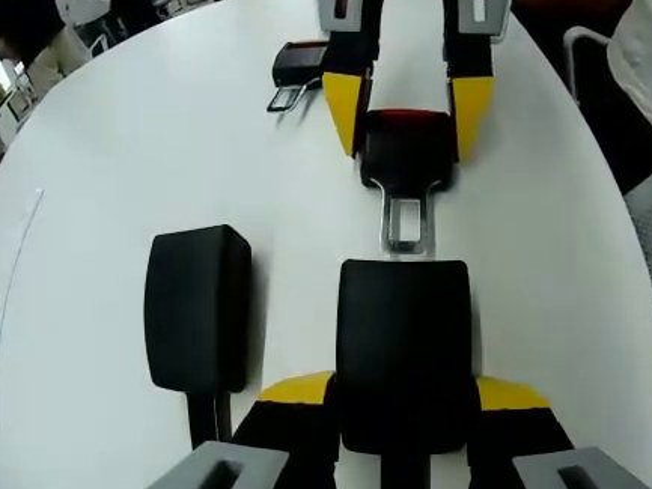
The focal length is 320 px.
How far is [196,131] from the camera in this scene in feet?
0.759

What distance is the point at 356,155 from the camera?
18.5cm

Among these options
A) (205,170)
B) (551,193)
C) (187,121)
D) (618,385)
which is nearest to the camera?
(618,385)

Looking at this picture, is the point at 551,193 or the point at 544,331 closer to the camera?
the point at 544,331

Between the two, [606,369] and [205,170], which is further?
[205,170]

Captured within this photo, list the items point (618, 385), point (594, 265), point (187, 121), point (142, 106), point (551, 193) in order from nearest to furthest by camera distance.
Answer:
1. point (618, 385)
2. point (594, 265)
3. point (551, 193)
4. point (187, 121)
5. point (142, 106)

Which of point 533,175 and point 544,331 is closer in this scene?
point 544,331

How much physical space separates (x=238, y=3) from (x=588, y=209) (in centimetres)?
58.8

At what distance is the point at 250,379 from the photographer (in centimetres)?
13.5

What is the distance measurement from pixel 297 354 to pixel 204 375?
0.141 feet

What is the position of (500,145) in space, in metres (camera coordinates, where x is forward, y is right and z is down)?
(0.172, 0.108, -0.063)

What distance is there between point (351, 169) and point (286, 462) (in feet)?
0.506

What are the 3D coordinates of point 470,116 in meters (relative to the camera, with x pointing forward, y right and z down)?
(0.138, 0.070, -0.064)

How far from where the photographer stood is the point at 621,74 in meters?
0.161

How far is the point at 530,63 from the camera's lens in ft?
0.706

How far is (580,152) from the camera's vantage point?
0.520 feet

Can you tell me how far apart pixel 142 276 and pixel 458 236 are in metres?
0.184

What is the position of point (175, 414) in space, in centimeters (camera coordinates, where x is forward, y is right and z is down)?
(13.3, -8.1, 8.5)

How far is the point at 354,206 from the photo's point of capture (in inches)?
6.63

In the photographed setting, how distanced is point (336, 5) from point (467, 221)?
135mm

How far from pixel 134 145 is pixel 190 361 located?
219 mm

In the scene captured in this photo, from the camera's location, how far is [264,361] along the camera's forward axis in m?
0.138

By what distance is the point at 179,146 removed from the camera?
22.7cm
